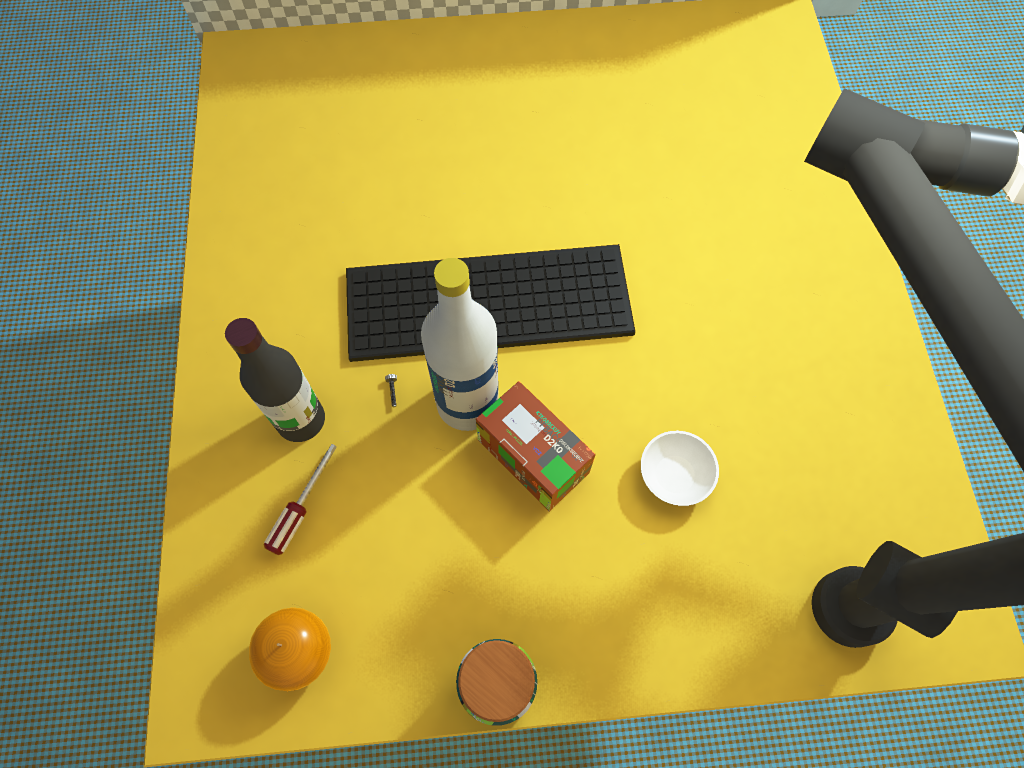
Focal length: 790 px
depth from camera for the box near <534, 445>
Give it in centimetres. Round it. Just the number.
87

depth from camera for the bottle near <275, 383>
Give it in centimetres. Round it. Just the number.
81

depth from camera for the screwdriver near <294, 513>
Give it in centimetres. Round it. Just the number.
89

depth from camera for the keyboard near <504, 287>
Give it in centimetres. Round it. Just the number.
101

